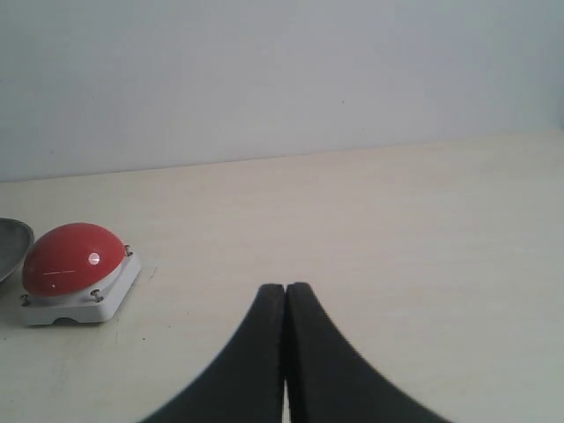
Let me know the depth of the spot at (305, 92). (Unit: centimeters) Around 63 cm
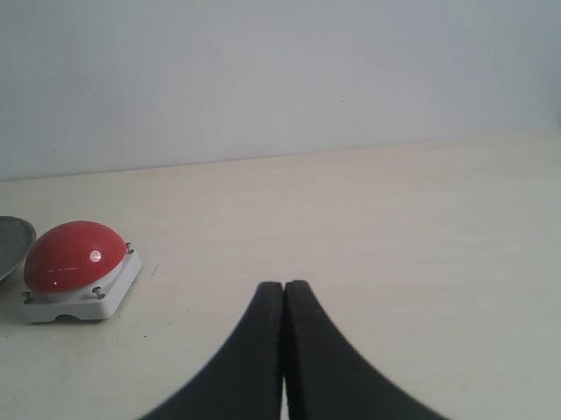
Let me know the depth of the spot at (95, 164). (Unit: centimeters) Around 69 cm
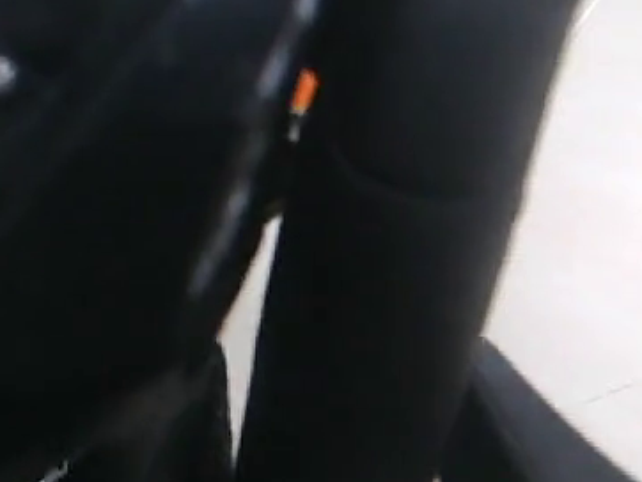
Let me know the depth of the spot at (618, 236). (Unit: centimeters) Around 50 cm
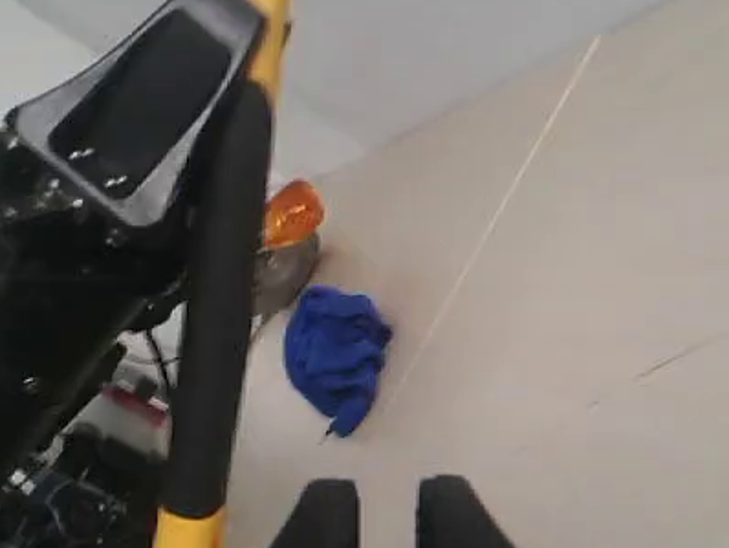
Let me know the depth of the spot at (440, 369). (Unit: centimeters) Around 78 cm
